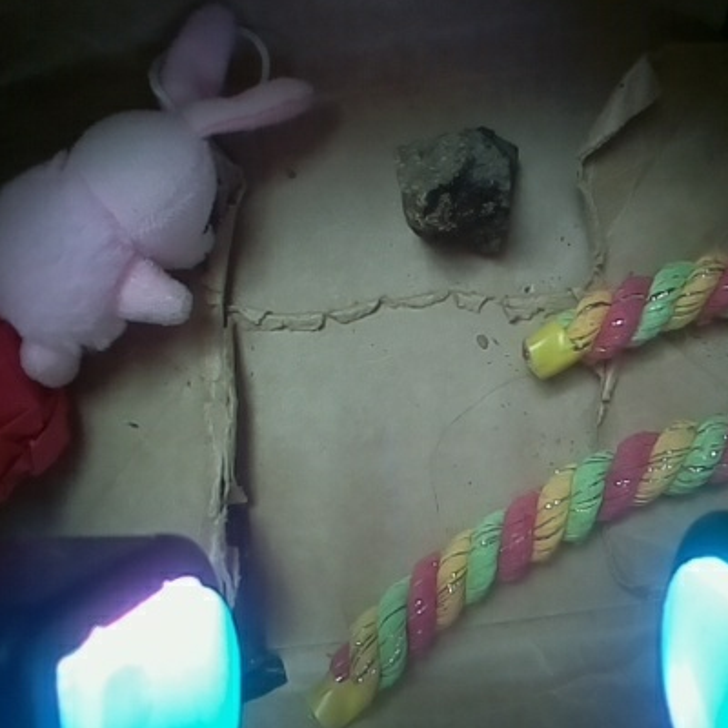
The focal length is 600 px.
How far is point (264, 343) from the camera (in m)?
0.176
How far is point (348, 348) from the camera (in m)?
0.176
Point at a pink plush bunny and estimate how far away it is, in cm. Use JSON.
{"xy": [77, 242], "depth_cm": 13.8}
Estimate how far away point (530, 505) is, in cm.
16.2
